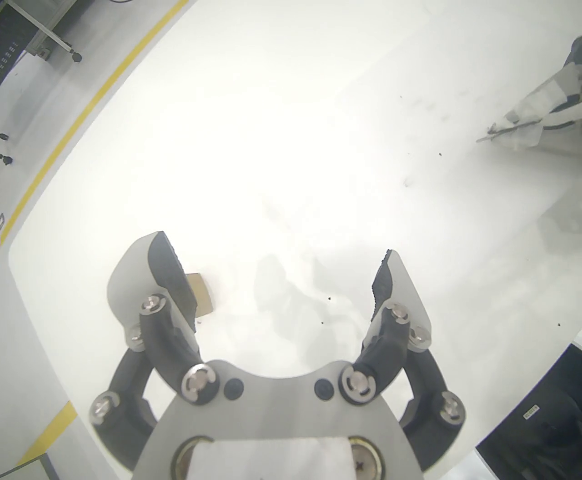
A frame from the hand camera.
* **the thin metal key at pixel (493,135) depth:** 0.18 metres.
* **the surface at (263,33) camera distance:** 0.26 metres.
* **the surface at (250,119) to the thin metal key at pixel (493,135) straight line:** 0.24 metres.
